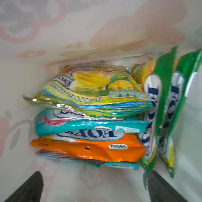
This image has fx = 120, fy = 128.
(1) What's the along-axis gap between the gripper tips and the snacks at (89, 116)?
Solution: 0.066 m along the approach axis.
